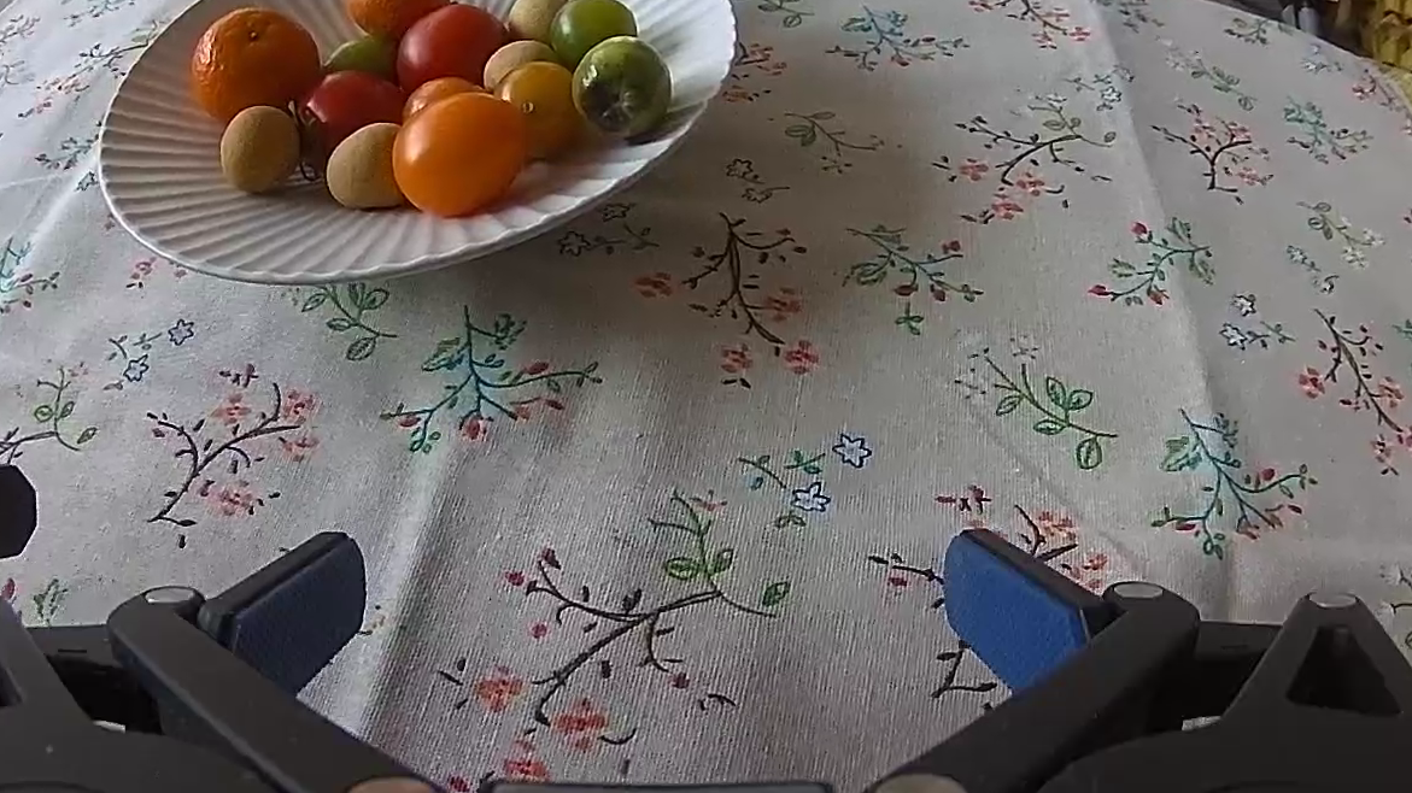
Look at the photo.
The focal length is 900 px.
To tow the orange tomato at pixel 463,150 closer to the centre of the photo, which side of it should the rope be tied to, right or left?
right
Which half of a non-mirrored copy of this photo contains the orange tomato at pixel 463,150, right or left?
left
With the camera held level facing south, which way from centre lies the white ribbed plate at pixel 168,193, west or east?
east
